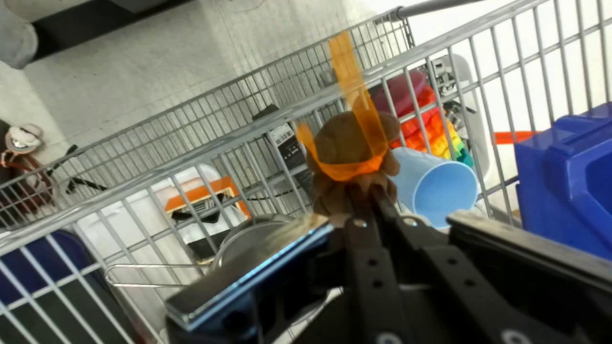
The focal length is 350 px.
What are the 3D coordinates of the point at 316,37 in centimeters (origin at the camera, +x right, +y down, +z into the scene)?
(2.5, -37.4, 96.3)

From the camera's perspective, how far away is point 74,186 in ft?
3.11

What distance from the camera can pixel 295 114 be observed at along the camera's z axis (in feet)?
0.95

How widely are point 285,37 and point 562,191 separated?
812 mm

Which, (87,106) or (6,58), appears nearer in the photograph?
(6,58)

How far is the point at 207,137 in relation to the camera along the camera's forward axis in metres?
0.97

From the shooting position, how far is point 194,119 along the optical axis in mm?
955

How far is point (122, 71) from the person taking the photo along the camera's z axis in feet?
2.91

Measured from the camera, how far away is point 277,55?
0.96 m

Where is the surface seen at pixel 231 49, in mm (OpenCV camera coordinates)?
(-201, -329, 932)

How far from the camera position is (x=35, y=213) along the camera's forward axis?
3.078 ft

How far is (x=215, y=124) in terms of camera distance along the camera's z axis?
3.167ft

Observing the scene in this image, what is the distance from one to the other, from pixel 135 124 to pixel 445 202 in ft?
2.92

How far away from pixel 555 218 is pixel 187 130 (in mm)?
867

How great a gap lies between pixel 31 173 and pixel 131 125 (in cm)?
26.8

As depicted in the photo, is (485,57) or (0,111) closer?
(0,111)

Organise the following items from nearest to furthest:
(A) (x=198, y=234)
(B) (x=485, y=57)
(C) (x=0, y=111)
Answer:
(A) (x=198, y=234), (C) (x=0, y=111), (B) (x=485, y=57)

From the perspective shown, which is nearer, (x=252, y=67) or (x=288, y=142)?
(x=288, y=142)

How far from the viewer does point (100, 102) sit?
90.0 centimetres

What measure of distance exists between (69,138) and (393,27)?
0.89m

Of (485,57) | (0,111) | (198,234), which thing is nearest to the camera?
(198,234)

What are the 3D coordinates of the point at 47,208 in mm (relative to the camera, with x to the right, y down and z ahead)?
(-703, 96, 948)

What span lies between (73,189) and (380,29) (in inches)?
36.43
